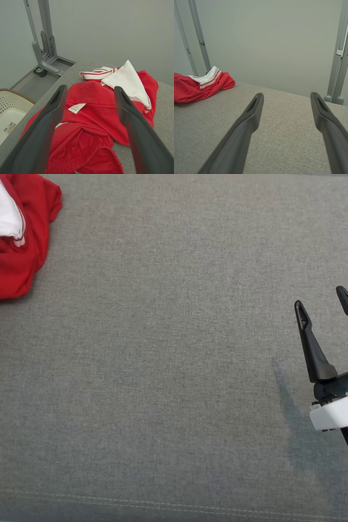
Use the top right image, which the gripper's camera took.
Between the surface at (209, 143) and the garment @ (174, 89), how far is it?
22.4 cm
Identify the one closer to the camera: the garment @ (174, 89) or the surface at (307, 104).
the surface at (307, 104)
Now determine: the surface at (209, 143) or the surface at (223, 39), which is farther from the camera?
the surface at (223, 39)
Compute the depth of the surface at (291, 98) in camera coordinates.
37.2 cm
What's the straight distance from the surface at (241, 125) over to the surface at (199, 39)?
99.8 cm
